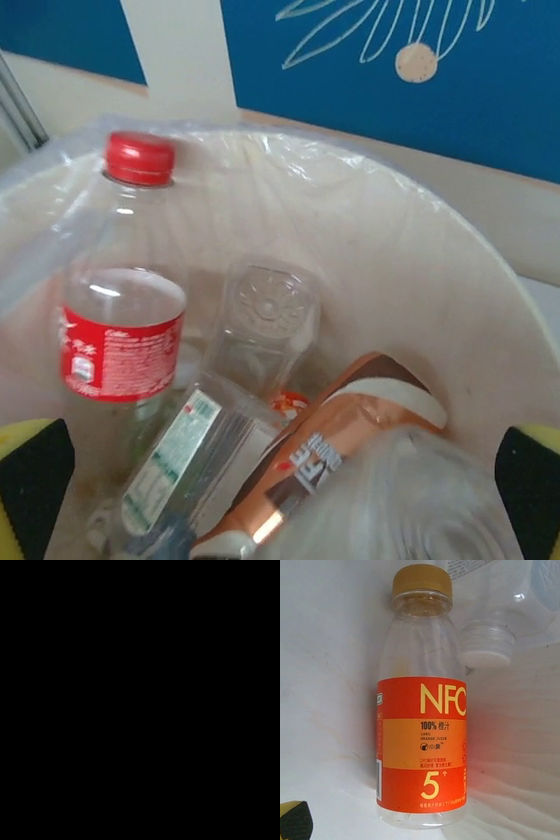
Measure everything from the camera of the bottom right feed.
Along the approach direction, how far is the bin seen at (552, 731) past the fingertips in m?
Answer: 0.057 m
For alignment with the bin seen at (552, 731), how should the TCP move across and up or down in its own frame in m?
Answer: Right by 0.064 m and up by 0.003 m
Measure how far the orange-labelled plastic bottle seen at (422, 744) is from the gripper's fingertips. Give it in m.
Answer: 0.051 m
